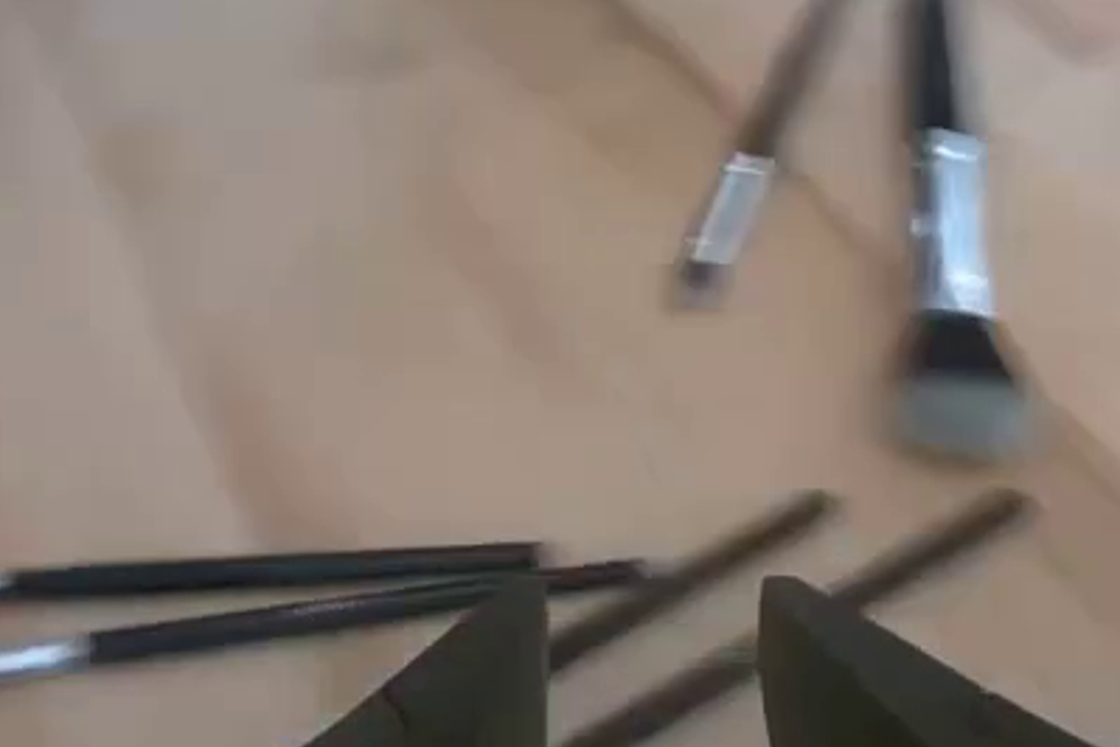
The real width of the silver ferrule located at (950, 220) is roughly 14 mm.
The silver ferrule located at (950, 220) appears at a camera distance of 185 mm.
